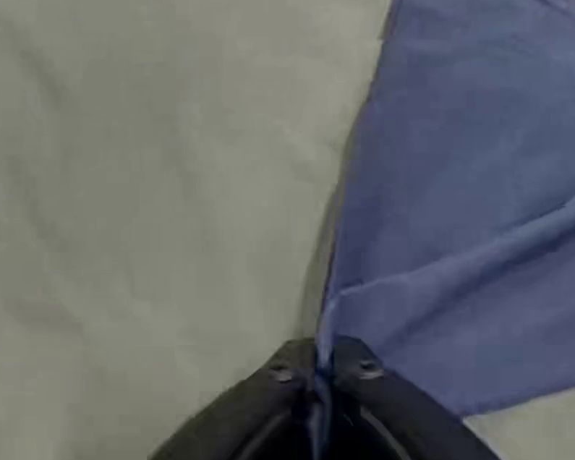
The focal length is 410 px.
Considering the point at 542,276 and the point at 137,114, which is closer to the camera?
the point at 542,276

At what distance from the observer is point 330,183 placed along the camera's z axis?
18.2 centimetres

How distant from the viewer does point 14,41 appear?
9.49 inches

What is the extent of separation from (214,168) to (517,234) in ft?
0.459

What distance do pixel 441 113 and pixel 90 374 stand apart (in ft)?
0.658

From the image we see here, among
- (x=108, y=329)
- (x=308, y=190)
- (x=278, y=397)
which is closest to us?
(x=278, y=397)

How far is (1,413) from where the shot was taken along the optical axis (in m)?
0.131

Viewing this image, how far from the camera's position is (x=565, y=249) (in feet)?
0.537

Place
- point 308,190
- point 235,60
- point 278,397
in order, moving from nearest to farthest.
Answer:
point 278,397
point 308,190
point 235,60

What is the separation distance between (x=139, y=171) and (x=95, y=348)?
84mm

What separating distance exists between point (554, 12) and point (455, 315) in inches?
10.32

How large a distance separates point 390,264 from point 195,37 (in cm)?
18.2

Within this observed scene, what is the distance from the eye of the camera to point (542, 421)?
0.139 metres

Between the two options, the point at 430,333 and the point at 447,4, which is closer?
the point at 430,333

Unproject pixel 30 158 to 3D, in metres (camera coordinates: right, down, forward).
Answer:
(-0.136, -0.032, 0.189)

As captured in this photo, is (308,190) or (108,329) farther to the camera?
(308,190)

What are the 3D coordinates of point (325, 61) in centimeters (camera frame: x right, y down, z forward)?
(2.1, -9.7, 22.3)

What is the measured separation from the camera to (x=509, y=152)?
0.619 ft

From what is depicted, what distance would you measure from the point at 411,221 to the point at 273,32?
15.1 centimetres

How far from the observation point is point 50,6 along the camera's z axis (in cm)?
26.3

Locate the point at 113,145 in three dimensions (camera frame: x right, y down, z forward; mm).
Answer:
(-89, -40, 193)

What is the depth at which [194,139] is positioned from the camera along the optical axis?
0.194 metres

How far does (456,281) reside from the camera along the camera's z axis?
15.5cm
